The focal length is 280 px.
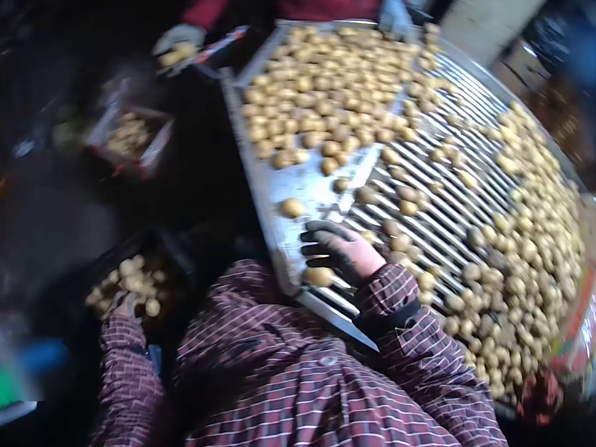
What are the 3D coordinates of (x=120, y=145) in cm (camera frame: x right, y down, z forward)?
(-62.1, -27.4, 79.8)

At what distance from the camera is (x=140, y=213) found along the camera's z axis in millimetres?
1072

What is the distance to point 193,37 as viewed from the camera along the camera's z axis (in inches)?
22.67

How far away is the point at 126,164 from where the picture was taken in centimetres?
78.5

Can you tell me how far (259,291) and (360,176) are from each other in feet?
1.147

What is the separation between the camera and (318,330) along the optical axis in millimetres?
448

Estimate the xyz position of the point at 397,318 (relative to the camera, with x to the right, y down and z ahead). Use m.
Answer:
(0.145, 0.136, 0.362)

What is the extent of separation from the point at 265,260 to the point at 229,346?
0.192m

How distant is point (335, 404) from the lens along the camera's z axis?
20.0cm

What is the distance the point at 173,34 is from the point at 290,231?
23.54 inches

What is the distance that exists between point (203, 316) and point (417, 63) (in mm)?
919

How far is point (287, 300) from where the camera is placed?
52.1 centimetres

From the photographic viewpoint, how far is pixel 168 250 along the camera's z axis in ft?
2.135

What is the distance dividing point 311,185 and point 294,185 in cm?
3.9

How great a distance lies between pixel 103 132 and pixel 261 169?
2.156ft

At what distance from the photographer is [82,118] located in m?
1.140

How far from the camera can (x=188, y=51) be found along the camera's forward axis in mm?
586

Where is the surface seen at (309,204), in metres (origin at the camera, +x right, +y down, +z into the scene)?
(0.027, -0.043, 0.609)
